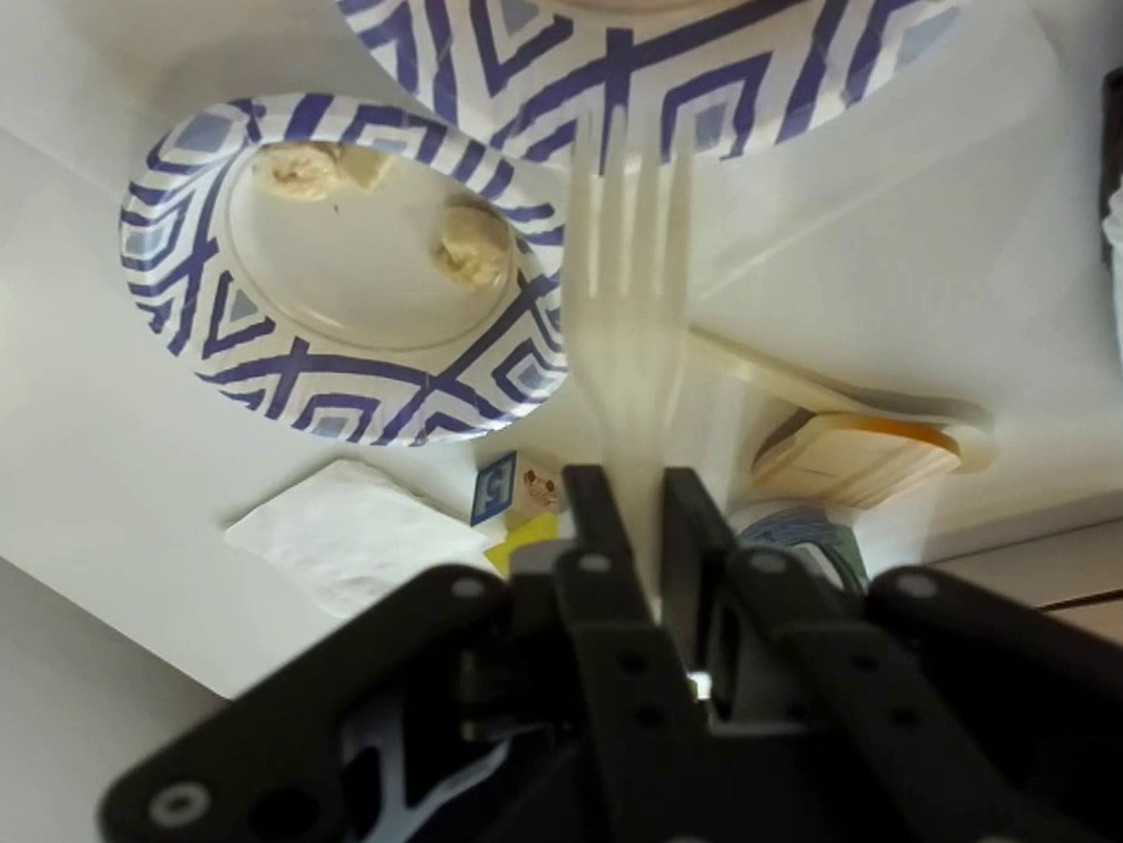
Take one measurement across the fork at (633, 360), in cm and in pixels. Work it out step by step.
Actual size ≈ 2.3 cm
Edge pixels: (568, 358), (682, 363)
Apparent size = √((682 − 568)² + (363 − 358)²) = 114 px
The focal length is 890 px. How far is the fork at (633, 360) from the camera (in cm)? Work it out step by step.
Distance = focal length × actual size / apparent size = 890 × 2.3 / 114 = 18.0 cm
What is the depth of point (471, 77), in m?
0.221
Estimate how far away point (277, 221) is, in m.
0.305
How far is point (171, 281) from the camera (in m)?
0.296
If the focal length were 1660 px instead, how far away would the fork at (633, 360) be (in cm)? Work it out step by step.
Distance = focal length × actual size / apparent size = 1660 × 2.3 / 114 = 33.5 cm
